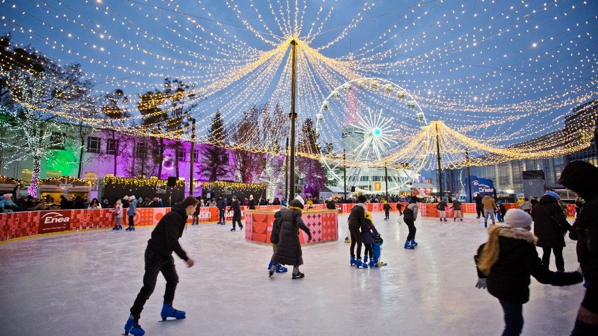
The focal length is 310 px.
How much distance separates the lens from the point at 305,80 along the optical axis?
13836mm

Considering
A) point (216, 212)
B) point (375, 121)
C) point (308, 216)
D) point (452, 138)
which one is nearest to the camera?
point (308, 216)

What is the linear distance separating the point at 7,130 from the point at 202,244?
2113 cm

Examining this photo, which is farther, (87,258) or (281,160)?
(281,160)

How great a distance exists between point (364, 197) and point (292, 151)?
379 centimetres

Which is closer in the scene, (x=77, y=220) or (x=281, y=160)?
(x=77, y=220)

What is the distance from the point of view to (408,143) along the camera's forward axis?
27141mm

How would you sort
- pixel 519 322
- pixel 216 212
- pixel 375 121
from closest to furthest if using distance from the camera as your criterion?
pixel 519 322, pixel 216 212, pixel 375 121

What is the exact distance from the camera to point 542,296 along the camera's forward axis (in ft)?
14.8

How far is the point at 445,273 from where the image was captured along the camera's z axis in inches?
234

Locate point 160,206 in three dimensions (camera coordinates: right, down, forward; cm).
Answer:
(-822, 228, 1836)

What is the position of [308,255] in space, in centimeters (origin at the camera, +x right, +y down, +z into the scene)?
(24, 231, 810)

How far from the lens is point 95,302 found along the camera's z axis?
436 centimetres

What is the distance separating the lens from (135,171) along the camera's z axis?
92.2 feet

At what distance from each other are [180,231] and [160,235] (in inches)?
8.0

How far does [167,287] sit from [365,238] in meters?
4.01

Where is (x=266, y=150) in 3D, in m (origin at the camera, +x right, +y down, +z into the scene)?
(-3.00, -1.57, 28.05)

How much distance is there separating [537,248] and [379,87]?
22403 millimetres

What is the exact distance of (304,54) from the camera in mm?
11766

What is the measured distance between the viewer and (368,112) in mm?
31500

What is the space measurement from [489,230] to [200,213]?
1854 centimetres

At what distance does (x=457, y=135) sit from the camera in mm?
23703

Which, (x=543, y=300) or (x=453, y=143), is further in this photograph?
(x=453, y=143)
